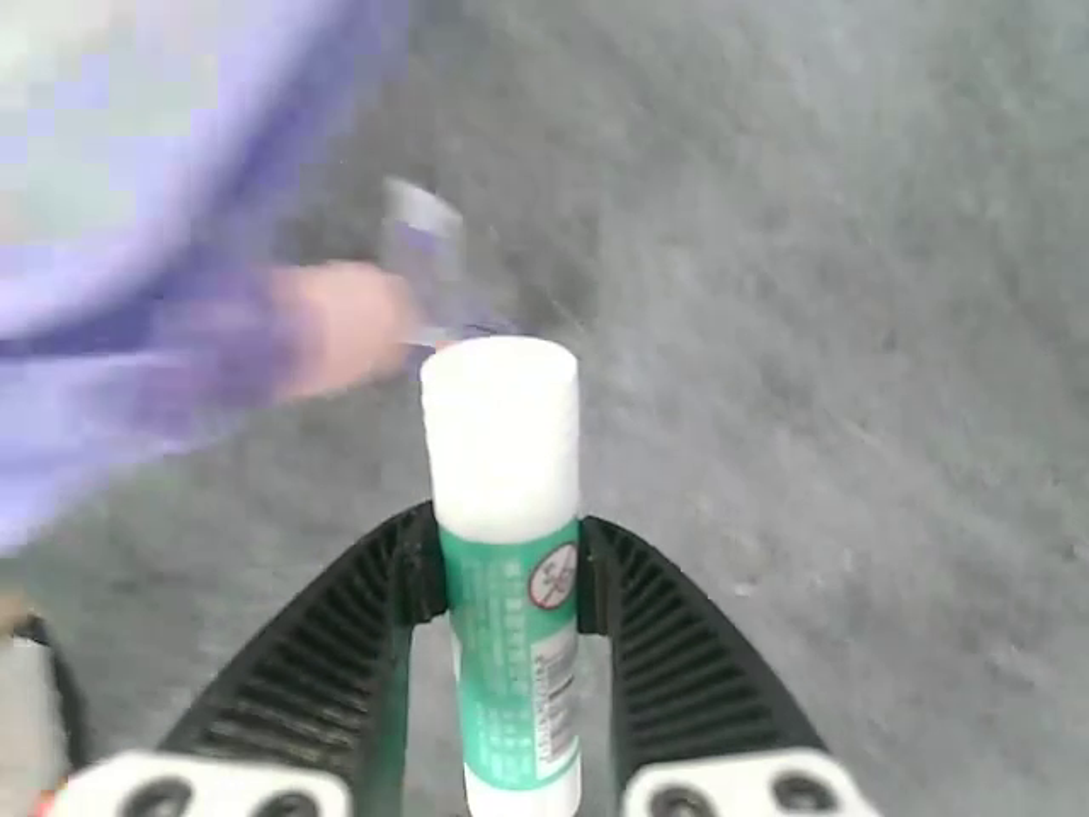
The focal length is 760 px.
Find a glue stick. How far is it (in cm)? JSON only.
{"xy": [501, 395], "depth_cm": 10.9}
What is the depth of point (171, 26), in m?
0.228
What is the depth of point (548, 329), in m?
0.247
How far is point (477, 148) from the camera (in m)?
0.235
